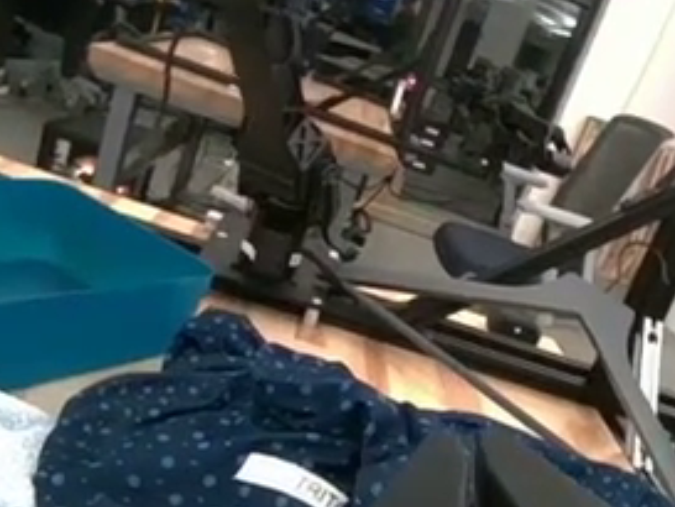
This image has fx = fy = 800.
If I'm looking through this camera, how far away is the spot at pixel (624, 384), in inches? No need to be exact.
Its depth is about 26 in.
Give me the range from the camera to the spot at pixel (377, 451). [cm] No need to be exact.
I'd say 32 cm.
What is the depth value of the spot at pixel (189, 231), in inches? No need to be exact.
Estimated at 34 in.
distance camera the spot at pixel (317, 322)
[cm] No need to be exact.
Around 77 cm.
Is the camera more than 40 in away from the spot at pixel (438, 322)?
no
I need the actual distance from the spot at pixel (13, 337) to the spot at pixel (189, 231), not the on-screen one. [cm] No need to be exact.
My estimate is 39 cm.
